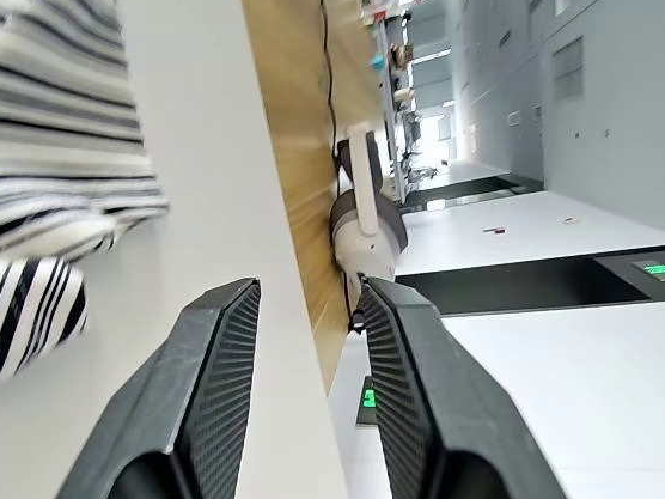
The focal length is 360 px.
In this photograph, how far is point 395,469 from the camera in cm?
6.7

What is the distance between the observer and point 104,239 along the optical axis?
0.461ft

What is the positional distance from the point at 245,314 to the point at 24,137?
0.351ft

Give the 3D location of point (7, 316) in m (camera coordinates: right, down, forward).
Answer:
(-0.096, 0.020, 0.102)

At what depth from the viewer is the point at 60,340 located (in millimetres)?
116

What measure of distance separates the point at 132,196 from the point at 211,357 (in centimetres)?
12.8

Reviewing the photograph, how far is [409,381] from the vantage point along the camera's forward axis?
6.1 centimetres

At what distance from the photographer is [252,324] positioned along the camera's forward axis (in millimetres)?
92

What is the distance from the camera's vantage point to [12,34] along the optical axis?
0.378 ft

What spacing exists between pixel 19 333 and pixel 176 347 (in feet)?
0.25

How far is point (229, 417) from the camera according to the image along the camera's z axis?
0.230ft

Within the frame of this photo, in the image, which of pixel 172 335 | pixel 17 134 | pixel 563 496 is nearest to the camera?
pixel 563 496

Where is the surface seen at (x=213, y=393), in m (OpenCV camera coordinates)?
(-0.021, 0.026, 0.063)

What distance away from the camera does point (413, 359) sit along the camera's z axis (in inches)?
2.51

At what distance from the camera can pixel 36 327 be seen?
0.357 feet

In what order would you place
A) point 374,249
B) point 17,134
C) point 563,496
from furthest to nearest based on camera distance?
1. point 374,249
2. point 17,134
3. point 563,496

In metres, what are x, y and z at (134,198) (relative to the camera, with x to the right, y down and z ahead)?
(-0.091, -0.024, 0.164)

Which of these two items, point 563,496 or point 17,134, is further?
point 17,134

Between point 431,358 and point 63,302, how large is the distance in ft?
0.39

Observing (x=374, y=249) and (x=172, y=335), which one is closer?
(x=172, y=335)

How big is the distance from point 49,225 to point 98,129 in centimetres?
5.1
